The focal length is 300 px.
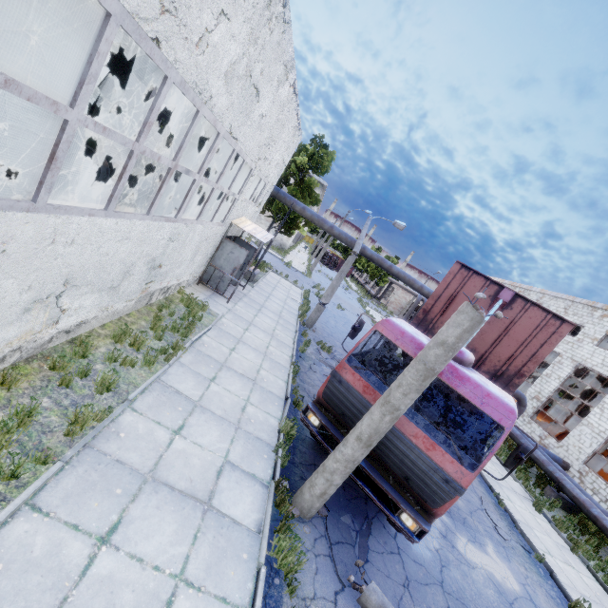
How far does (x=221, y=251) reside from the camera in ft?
41.3

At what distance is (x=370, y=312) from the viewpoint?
39.7 meters

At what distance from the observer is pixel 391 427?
17.7 feet

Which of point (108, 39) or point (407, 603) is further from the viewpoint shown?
point (407, 603)

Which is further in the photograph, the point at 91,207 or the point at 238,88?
the point at 238,88

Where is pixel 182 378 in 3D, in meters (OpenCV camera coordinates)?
(-2.75, 1.69, 6.89)

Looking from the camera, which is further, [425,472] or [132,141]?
[425,472]

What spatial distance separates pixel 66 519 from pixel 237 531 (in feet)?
7.42

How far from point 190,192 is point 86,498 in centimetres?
621

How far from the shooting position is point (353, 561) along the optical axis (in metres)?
5.29

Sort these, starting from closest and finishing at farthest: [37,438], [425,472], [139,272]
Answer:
1. [37,438]
2. [425,472]
3. [139,272]

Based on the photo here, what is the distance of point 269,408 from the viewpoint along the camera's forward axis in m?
7.86

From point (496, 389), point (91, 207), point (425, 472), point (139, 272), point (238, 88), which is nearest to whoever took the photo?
point (91, 207)

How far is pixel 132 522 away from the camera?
394cm

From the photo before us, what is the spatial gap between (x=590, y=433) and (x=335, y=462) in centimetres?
2180

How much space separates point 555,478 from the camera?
47.7 feet

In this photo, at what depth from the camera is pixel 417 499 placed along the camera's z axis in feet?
17.0

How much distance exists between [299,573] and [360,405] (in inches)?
106

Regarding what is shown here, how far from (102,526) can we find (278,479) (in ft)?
9.17

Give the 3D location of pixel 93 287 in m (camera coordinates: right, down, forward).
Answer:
(-3.99, -0.32, 5.77)

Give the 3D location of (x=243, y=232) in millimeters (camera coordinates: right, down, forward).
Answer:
(-2956, -3515, 14898)

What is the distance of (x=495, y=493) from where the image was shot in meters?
11.2

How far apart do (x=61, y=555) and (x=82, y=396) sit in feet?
7.89
